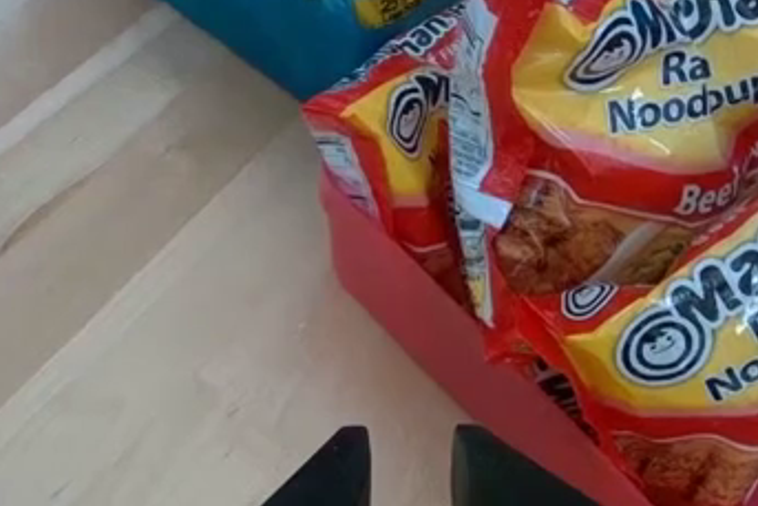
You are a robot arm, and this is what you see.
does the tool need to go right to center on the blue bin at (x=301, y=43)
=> no
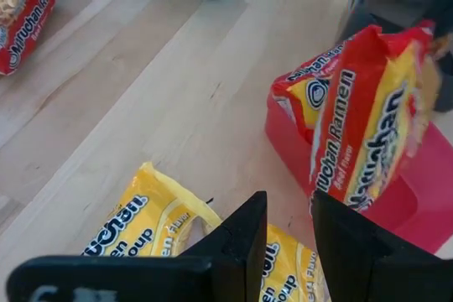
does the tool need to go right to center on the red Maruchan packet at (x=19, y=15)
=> no
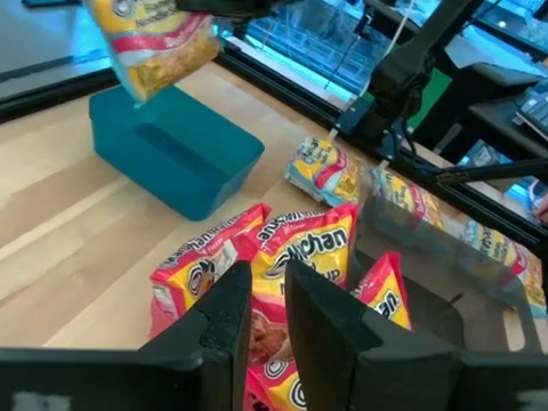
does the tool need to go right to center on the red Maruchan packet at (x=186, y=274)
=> no
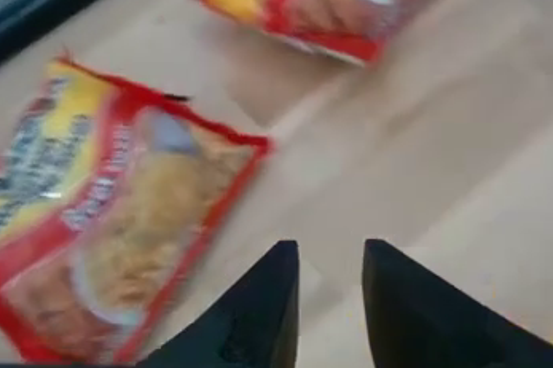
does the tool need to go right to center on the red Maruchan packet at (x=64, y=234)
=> no
